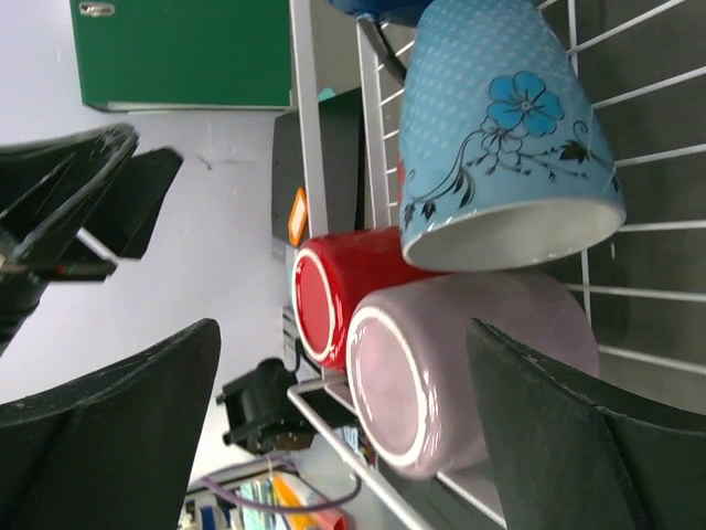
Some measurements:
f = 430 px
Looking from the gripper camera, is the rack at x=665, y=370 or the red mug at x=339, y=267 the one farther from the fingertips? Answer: rack
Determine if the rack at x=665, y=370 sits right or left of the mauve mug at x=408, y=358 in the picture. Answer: right
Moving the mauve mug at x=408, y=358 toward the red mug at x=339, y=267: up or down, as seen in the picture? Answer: up
